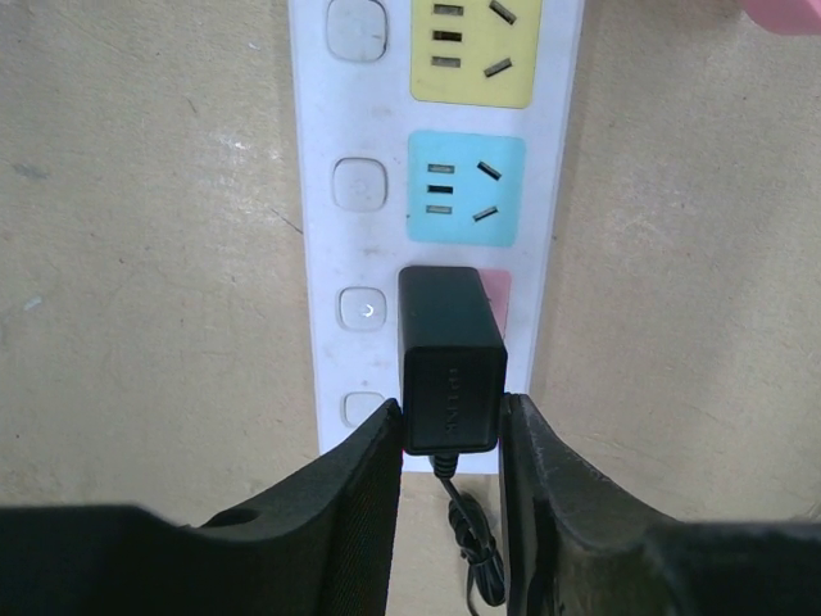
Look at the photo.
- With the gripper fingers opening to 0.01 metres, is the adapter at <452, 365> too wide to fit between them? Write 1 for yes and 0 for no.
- 1
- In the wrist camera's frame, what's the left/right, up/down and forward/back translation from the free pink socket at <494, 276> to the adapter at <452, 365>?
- left by 0.011 metres, down by 0.025 metres, back by 0.043 metres
